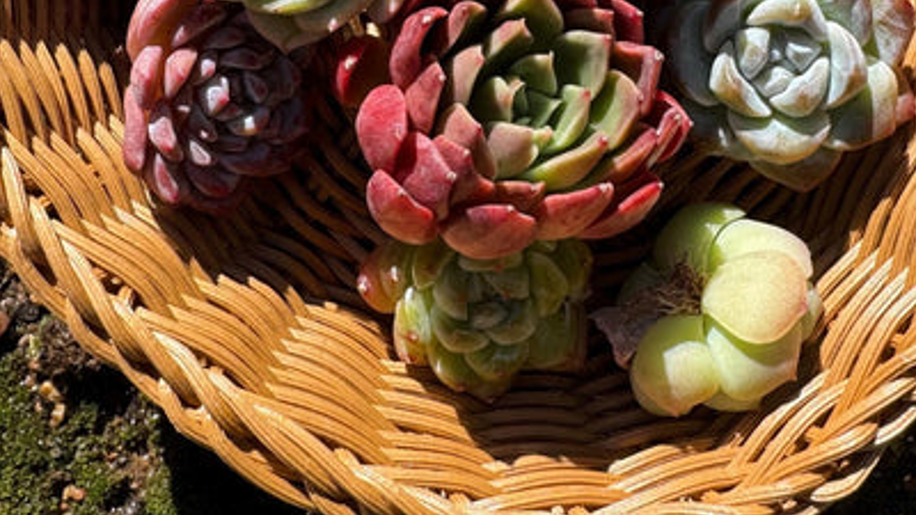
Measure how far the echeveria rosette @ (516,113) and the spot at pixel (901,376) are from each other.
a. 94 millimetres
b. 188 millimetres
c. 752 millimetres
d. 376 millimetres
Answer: a. 94 millimetres
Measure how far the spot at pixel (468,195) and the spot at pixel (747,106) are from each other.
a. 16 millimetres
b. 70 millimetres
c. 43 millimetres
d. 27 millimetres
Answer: b. 70 millimetres
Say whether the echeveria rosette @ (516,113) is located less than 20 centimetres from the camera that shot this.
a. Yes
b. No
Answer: b. No
